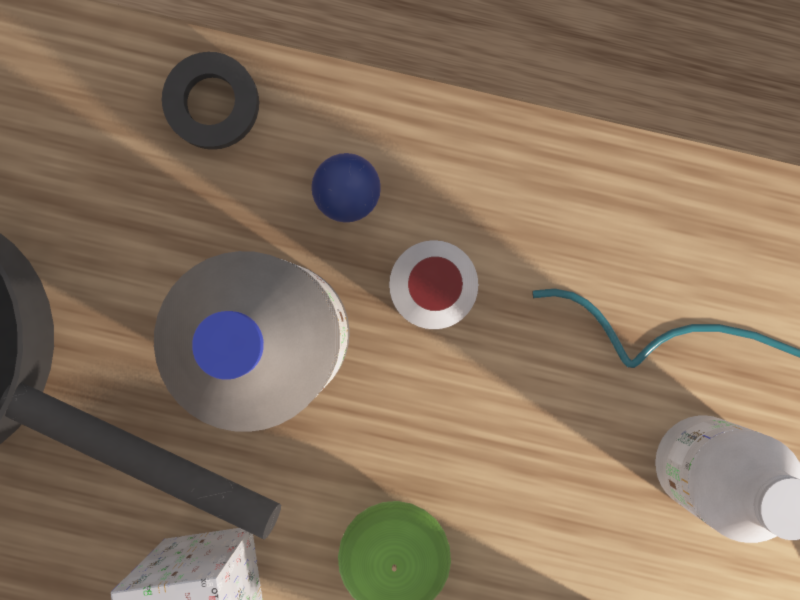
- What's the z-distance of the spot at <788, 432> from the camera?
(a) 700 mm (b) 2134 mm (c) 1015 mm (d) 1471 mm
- (c)
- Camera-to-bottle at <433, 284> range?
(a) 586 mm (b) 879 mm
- (b)
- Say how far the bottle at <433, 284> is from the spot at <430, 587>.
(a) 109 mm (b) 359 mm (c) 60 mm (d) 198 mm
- (d)
